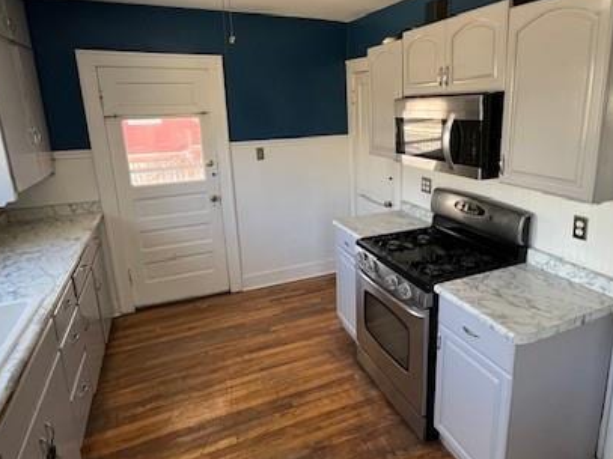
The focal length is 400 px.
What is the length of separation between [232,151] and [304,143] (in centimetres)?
67

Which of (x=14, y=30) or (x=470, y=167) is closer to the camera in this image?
(x=470, y=167)

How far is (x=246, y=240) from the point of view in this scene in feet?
12.6

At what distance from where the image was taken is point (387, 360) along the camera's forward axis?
228 cm

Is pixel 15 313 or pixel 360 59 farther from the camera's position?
pixel 360 59

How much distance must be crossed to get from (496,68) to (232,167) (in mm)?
2442

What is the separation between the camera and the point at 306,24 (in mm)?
3460

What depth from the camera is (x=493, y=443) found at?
5.40 ft

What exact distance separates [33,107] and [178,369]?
1.98 m

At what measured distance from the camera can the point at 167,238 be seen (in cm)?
361

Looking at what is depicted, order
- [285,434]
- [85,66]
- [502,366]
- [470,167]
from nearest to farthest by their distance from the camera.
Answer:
1. [502,366]
2. [470,167]
3. [285,434]
4. [85,66]

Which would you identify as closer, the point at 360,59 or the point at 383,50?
the point at 383,50

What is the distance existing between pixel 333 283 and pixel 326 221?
613 millimetres

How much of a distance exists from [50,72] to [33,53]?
0.49ft

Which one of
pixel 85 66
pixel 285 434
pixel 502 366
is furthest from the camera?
pixel 85 66

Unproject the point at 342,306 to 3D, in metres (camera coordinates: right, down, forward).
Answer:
(0.28, 0.56, 3.03)

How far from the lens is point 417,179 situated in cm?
286

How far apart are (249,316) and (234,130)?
1593 millimetres

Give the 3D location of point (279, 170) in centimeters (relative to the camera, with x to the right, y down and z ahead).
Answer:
(-23, -56, 374)

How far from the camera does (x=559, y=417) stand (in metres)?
1.66

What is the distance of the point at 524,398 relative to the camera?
1543 millimetres

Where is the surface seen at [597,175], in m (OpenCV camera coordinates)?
(1.05, -0.20, 1.34)

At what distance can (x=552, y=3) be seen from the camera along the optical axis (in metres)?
1.35
